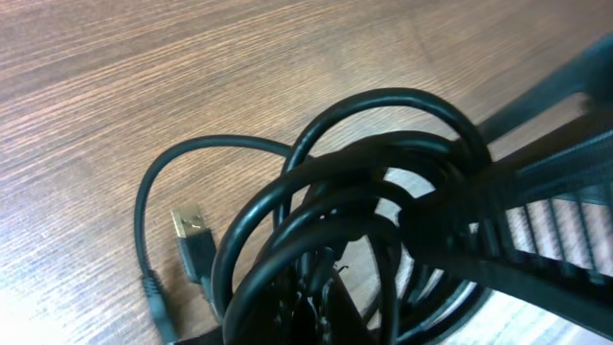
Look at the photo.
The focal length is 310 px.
Of the spot at (211, 19) and the spot at (413, 328), the lower depth value goes to the spot at (413, 328).
For the spot at (414, 210) versus the spot at (113, 319), the deeper object is the spot at (113, 319).
The camera depth at the spot at (41, 216) is 0.187 metres.
The depth of the spot at (107, 230) is 0.197 metres.
